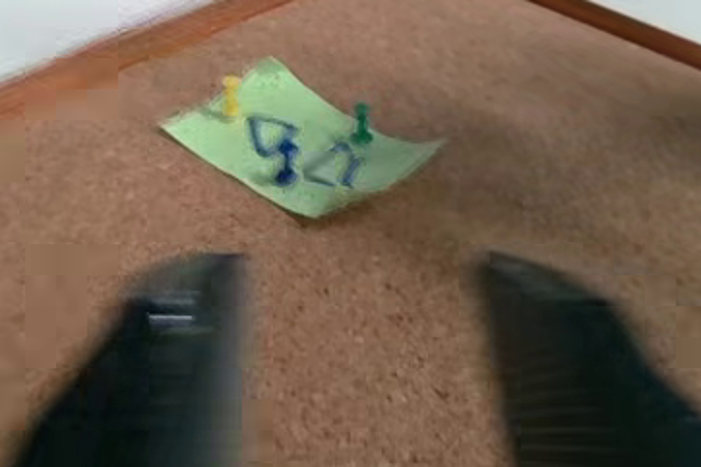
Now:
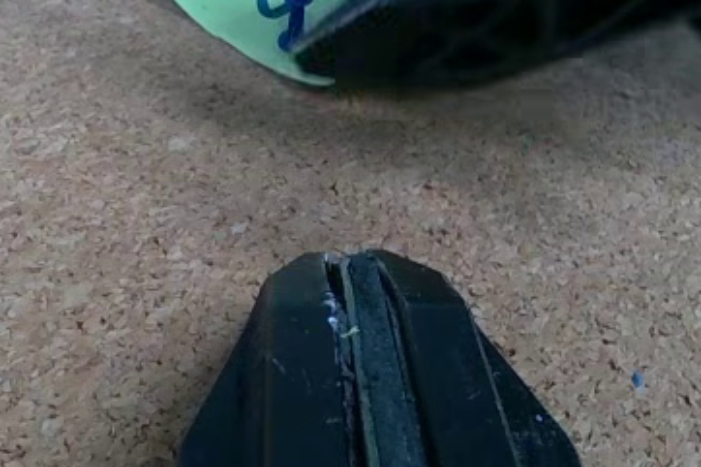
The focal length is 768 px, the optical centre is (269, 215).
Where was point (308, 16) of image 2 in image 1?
[294, 159]
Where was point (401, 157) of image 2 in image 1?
[368, 265]
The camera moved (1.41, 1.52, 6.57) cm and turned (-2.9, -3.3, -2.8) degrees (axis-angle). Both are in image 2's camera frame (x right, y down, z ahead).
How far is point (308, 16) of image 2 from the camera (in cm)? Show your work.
Same point in image 1: (294, 159)
Lens distortion: small
With the camera's turn undone = (294, 159) rotated by (2.9, 3.3, 2.8) degrees = (342, 122)
Shift in y = 122 - 16 = 106 px
Pixels from centre = 122 - 215 = -93 px
Depth = (focal length * move down - pixels from centre * move ahead) / shift = (768 * 1.52 - (-93) * 6.57) / 106 = (1167.36 - (-611.01)) / 106 = 1778.37 / 106 = 16.8 cm
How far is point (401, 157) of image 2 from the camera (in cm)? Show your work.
Same point in image 1: (368, 265)
Lens distortion: small
With the camera's turn undone = (368, 265) rotated by (2.9, 3.3, 2.8) degrees = (411, 232)
Shift in y = 232 - 157 = 75 px
Pixels from centre = 232 - 215 = 17 px
Depth = (focal length * move down - pixels from centre * move ahead) / shift = (768 * 1.52 - 17 * 6.57) / 75 = (1167.36 - 111.69) / 75 = 1055.67 / 75 = 14.1 cm
